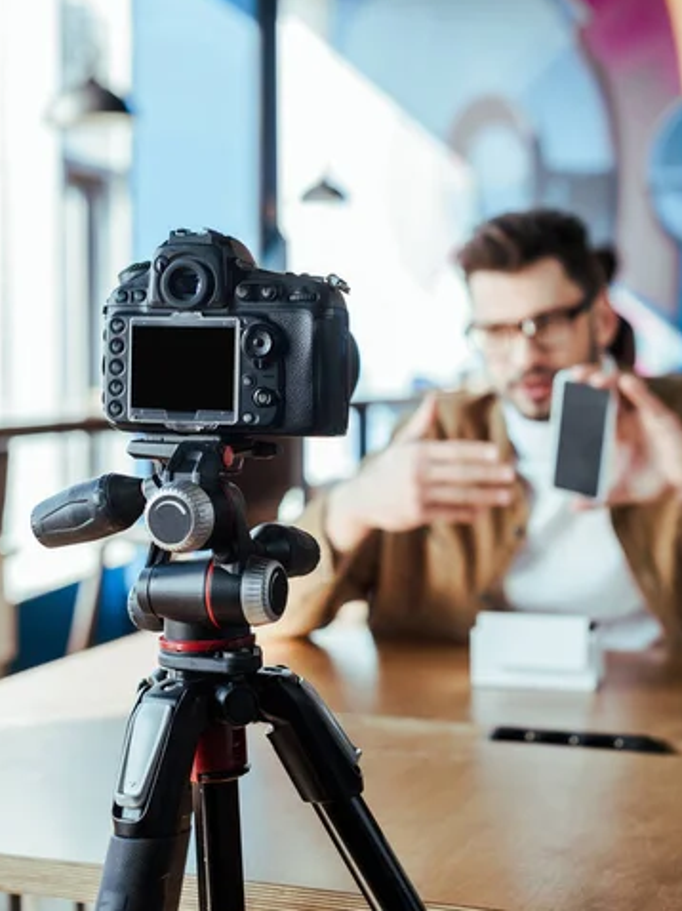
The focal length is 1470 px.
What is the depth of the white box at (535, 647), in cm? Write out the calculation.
Endpoints: (469, 650), (602, 654)
True size ≈ 15.9 cm
Apparent size = √((602 − 469)² + (654 − 650)²) = 133 px
Distance = focal length × true size ÷ apparent size = 1470 × 15.9 ÷ 133 = 175.7 cm
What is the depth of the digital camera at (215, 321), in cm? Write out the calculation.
Endpoints: (102, 339), (354, 339)
True size ≈ 17.3 cm
Apparent size = 354 − 102 = 252 px
Distance = focal length × true size ÷ apparent size = 1470 × 17.3 ÷ 252 = 100.9 cm
